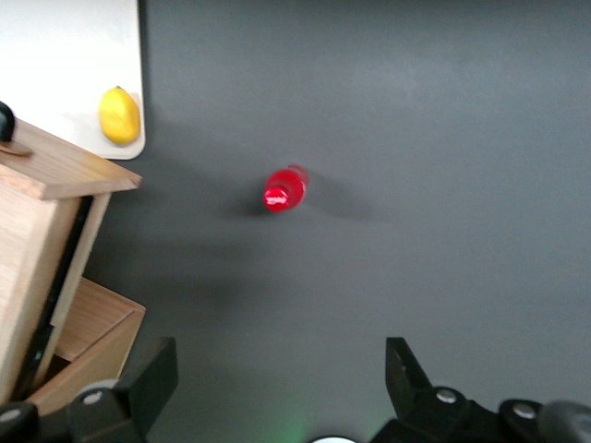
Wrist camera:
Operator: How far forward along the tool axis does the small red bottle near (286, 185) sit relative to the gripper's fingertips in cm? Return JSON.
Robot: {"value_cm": 26.3}
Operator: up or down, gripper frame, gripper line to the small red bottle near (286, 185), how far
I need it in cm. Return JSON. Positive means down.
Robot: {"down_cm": -6.2}
